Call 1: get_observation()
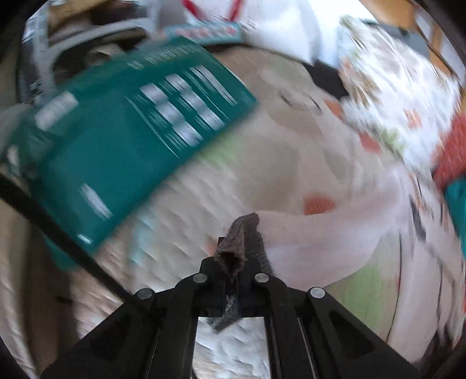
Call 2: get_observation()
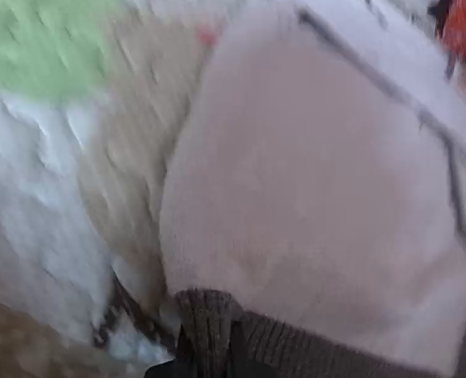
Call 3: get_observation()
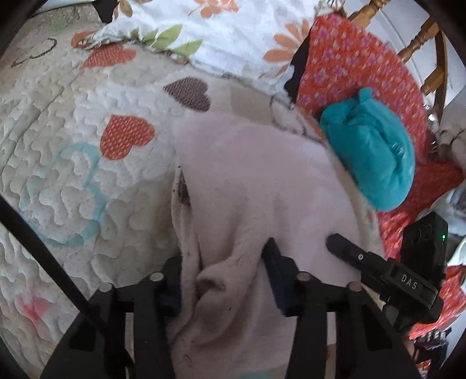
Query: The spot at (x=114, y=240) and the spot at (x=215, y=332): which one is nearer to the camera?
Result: Pretty sure it's the spot at (x=215, y=332).
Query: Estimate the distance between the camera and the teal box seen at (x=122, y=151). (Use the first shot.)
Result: Roughly 129 mm.
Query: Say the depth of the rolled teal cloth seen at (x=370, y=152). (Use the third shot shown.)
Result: Maybe 304 mm.
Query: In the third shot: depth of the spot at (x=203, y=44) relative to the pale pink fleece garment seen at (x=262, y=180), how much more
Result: The spot at (x=203, y=44) sits 73 mm further back.
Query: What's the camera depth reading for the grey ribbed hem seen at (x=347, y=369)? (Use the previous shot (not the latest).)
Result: Around 131 mm.
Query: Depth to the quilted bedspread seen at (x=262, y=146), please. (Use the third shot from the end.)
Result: Close to 210 mm.
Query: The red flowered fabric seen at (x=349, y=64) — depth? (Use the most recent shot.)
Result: Looks like 286 mm.
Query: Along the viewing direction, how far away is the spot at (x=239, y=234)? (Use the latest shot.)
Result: Roughly 108 mm.
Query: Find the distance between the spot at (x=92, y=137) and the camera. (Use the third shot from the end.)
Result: 115 mm, roughly.
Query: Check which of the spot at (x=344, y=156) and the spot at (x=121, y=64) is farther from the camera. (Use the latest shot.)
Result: The spot at (x=344, y=156) is farther.
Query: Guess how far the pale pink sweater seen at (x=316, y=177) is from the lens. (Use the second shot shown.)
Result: 174 mm.
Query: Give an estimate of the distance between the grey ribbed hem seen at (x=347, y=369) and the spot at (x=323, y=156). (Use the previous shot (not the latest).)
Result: My estimate is 101 mm.
